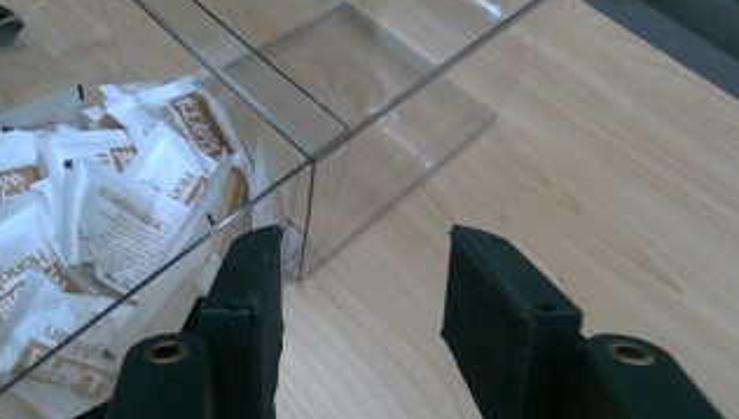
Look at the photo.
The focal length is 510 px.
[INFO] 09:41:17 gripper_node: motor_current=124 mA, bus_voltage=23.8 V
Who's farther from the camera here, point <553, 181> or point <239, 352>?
Point <553, 181>.

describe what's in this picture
A dark two-fingered gripper is open over a light wood-grain surface, facing a clear divided plastic box with white and brown packets in its left section.

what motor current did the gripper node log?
The gripper node logged a motor current of 124 mA.

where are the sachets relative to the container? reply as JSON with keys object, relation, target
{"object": "sachets", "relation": "in", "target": "clear plastic container"}

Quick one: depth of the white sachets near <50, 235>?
19.1 cm.

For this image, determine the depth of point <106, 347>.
18.2 cm.

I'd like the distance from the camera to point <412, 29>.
38.2 cm.

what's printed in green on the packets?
The printing on the packets is brown, not green.

